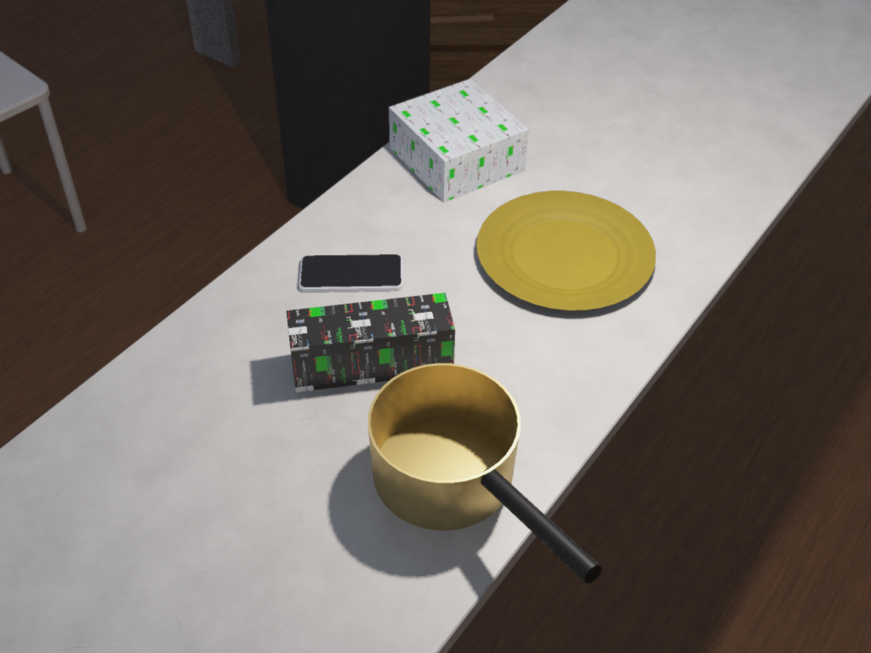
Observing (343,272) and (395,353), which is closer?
(395,353)

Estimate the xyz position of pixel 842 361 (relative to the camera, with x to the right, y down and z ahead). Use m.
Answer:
(1.018, 0.088, 2.667)

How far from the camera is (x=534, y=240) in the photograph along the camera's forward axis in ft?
5.032

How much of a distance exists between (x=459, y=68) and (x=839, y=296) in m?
1.451

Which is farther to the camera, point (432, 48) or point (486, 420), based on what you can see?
point (432, 48)

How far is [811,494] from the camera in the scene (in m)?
2.387

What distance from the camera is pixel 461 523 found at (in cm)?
119.0

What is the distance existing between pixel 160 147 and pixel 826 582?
87.58 inches

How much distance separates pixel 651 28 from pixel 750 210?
52.1 cm

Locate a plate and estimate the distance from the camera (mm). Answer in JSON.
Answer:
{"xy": [566, 250], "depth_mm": 1519}

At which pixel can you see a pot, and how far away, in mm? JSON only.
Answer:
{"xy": [452, 445], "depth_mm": 1275}

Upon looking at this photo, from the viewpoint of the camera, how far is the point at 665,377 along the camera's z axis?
262.5 centimetres

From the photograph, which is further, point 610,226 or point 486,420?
point 610,226

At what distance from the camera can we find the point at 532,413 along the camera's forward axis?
1.316m

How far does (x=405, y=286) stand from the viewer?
4.825 ft

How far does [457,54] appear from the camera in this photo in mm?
3525

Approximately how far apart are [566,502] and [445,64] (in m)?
1.751

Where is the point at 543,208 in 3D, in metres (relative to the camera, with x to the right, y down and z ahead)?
(0.160, -0.174, 1.573)

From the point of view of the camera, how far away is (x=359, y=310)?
1.322 m
